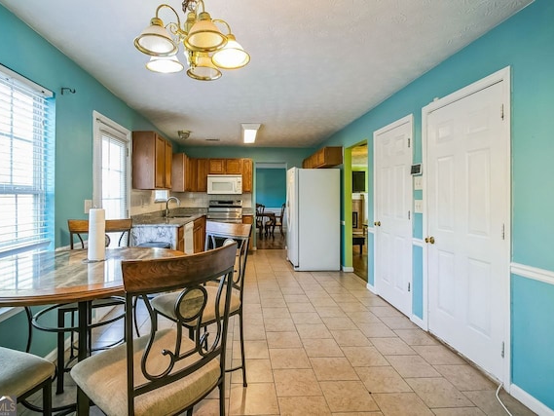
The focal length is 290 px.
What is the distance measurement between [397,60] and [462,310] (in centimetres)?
205

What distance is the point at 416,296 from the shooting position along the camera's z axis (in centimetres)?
287

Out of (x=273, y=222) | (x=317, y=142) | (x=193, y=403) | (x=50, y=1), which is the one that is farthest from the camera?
(x=273, y=222)

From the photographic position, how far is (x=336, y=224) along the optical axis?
487 centimetres

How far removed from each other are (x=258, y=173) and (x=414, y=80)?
325 inches

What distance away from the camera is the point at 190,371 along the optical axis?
1.05 metres

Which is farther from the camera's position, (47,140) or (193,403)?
(47,140)

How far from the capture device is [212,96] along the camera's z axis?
329 centimetres

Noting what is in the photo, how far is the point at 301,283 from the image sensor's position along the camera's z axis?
418 cm

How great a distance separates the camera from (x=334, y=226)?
4.87m

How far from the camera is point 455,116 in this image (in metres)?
2.31

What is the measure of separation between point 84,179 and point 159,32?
5.93 feet

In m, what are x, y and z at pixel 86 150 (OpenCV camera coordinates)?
(-1.73, -0.52, 2.58)

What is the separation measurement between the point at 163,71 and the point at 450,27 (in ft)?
6.21

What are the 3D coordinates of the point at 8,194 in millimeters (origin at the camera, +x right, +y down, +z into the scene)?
(-1700, -87, 1781)

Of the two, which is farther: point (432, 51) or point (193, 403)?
point (432, 51)

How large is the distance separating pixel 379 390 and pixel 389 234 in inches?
73.8

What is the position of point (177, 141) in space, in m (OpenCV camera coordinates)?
(-2.09, -1.39, 6.05)

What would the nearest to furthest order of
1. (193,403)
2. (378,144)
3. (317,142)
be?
1. (193,403)
2. (378,144)
3. (317,142)

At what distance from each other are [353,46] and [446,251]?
179 cm

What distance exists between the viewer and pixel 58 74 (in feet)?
7.20

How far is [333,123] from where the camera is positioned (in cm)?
456
